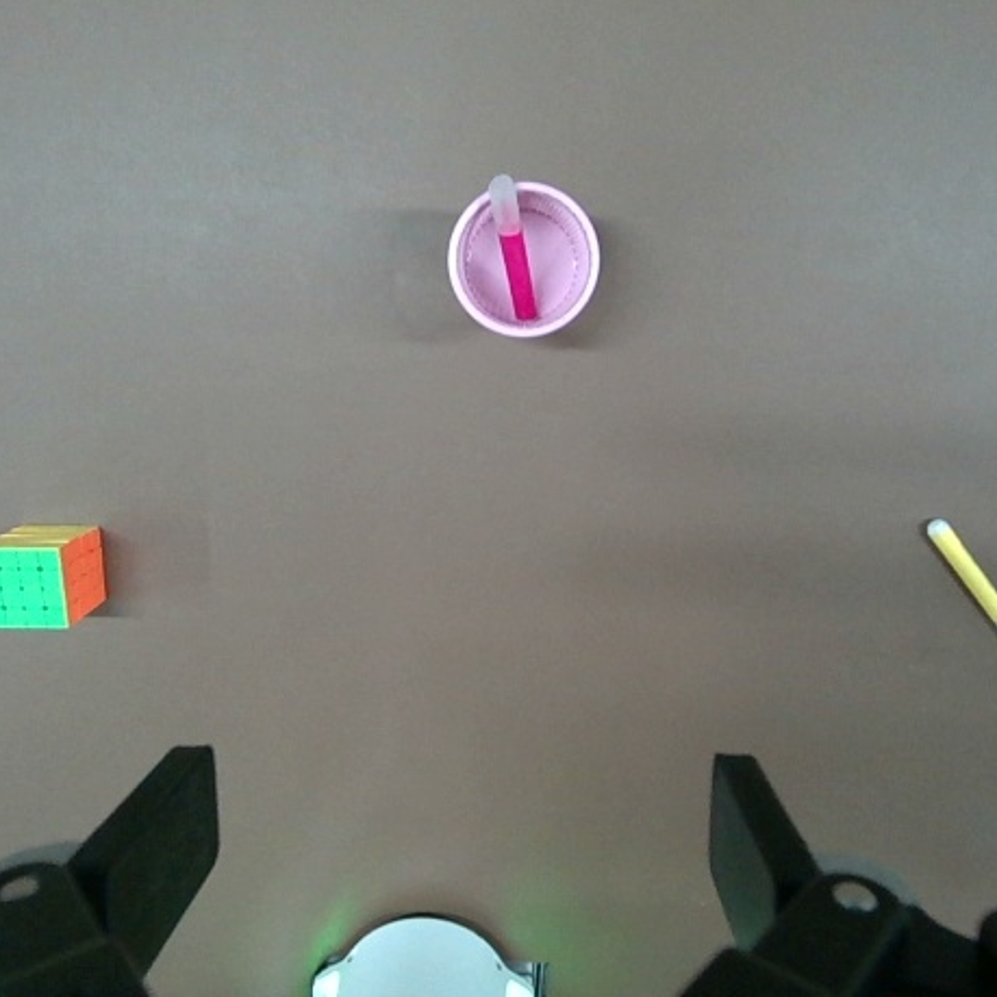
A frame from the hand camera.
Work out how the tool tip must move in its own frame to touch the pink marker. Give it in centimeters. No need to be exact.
right 0, up 20, forward 34

